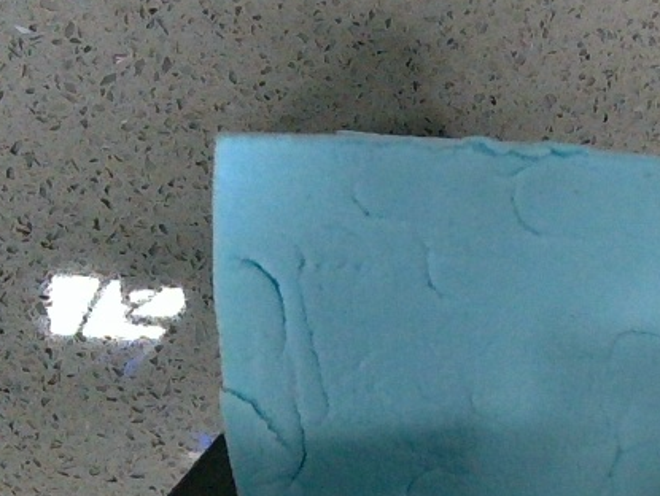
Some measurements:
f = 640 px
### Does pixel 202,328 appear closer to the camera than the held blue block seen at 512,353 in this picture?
no

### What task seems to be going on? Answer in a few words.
Handling a foam-like block

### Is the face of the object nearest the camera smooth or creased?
It is creased, with several curved cracks or dents in it.

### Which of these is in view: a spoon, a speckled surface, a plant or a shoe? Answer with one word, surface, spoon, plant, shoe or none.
surface

